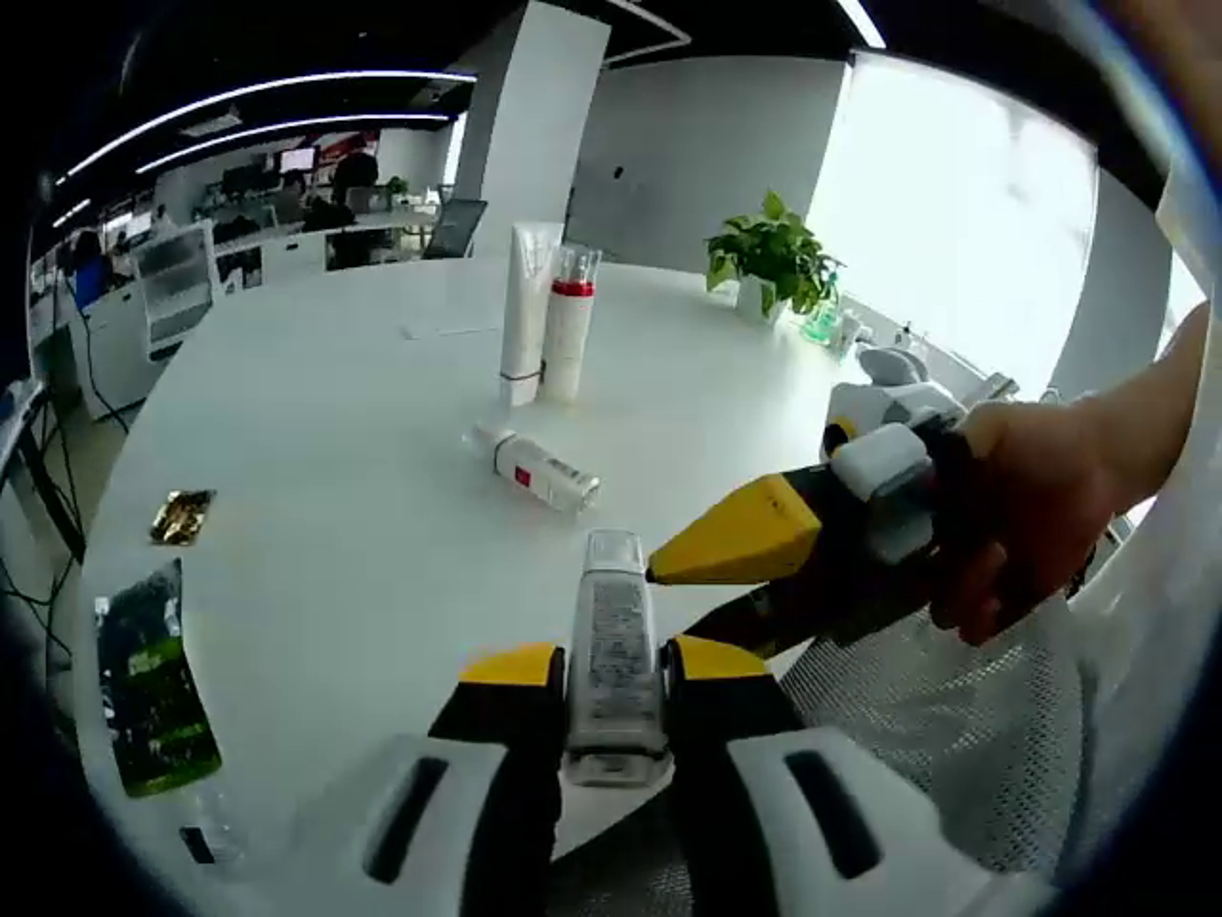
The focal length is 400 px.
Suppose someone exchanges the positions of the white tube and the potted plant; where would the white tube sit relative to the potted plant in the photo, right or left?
right
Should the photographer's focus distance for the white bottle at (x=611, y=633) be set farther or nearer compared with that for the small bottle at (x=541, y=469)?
nearer
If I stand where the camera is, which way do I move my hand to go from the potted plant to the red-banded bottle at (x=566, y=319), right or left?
left
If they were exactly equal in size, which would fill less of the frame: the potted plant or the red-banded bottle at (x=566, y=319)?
the potted plant
